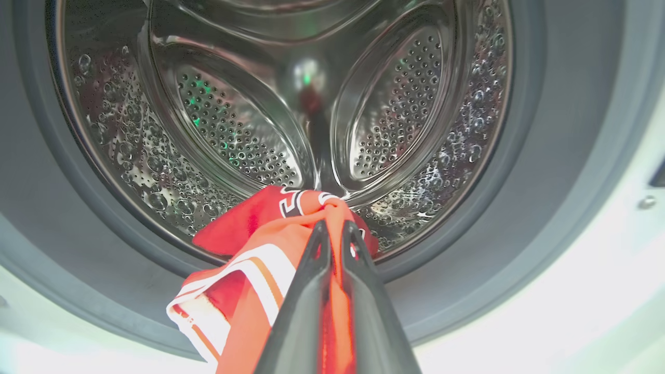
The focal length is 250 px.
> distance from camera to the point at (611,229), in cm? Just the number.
15.1
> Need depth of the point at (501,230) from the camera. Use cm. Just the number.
15.5
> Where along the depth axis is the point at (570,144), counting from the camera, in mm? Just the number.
120
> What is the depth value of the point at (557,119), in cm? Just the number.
12.2
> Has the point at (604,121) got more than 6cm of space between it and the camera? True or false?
true
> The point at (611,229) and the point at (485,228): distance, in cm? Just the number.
7.8
